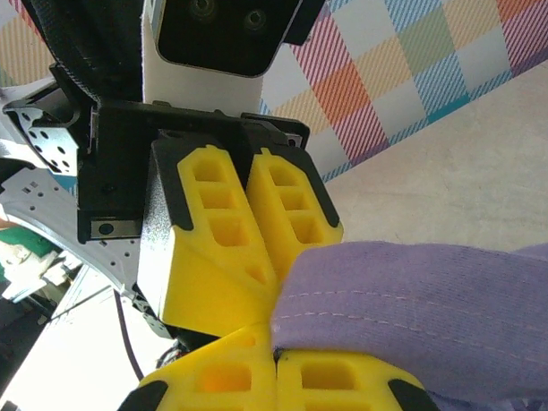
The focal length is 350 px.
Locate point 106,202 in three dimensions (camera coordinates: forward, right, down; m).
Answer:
(0.138, -0.066, -0.001)

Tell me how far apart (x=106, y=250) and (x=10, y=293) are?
1.068m

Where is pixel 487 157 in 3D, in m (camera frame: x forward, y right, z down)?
(0.495, 0.301, -0.068)

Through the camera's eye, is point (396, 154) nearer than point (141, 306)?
No

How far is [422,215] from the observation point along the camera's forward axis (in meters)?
0.475

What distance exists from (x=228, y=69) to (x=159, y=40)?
1.04 inches

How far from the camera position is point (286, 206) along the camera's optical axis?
0.121 meters

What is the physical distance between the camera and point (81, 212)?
0.456 ft

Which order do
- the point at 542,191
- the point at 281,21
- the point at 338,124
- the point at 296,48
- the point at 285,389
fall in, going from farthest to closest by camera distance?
the point at 338,124
the point at 296,48
the point at 542,191
the point at 281,21
the point at 285,389

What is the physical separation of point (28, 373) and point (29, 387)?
56 millimetres

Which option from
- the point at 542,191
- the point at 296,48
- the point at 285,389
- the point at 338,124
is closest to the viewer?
the point at 285,389

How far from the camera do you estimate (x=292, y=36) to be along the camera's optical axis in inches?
5.16

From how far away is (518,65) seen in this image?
67.6cm

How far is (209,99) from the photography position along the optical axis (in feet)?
0.476

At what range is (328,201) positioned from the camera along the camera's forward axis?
12.8 cm

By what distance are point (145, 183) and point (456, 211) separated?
0.420 meters

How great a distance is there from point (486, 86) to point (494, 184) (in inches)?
13.47

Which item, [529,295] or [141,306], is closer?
[529,295]

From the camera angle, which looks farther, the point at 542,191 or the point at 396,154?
the point at 396,154

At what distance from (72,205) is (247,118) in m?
0.348

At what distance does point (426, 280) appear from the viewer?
7.2 centimetres

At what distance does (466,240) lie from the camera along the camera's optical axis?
405 mm

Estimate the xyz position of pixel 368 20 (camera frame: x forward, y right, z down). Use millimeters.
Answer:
(610, 163, -321)
